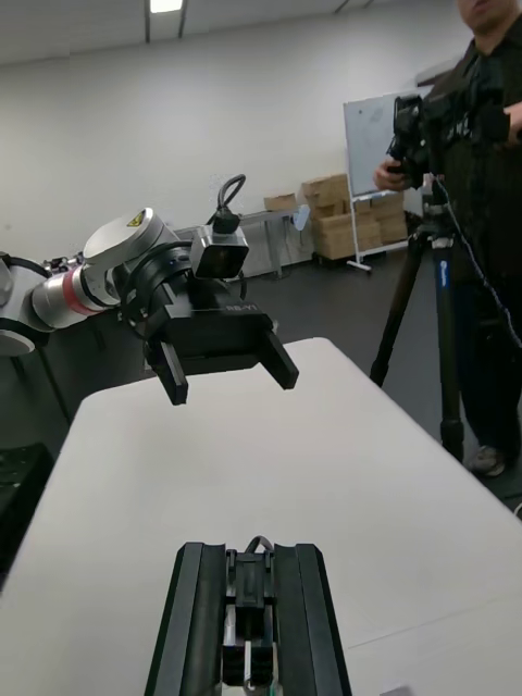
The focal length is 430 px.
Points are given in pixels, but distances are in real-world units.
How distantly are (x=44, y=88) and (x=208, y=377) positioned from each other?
189.20 inches

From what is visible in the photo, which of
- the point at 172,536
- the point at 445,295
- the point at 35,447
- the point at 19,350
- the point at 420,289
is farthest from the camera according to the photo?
the point at 420,289

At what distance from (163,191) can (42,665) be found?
16.432 ft

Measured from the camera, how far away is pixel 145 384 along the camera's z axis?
4.088ft

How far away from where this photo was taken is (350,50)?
16.086 feet

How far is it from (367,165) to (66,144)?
3278 mm

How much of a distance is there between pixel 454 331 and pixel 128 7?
14.784ft

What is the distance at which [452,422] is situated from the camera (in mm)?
1005

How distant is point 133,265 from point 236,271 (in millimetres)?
132

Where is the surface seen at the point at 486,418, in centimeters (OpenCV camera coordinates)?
(86.8, 25.8, 159.0)

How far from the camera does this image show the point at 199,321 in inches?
14.36

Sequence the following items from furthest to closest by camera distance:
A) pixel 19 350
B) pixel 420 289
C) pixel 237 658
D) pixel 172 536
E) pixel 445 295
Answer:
pixel 420 289
pixel 445 295
pixel 172 536
pixel 19 350
pixel 237 658

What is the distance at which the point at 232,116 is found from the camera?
15.963 ft

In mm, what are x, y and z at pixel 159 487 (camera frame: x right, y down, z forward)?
(-173, 251, 771)

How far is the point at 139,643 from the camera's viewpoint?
1.635 feet

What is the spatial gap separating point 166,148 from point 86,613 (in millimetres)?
5070

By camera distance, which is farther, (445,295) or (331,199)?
(331,199)

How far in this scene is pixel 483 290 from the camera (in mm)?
948

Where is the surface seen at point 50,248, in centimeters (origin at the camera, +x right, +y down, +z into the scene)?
(-233.5, -115.2, 485.9)

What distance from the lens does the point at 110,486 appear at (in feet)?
2.64

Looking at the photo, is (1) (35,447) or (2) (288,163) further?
(2) (288,163)

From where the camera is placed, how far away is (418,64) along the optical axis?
16.698 feet

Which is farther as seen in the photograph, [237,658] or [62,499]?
[62,499]
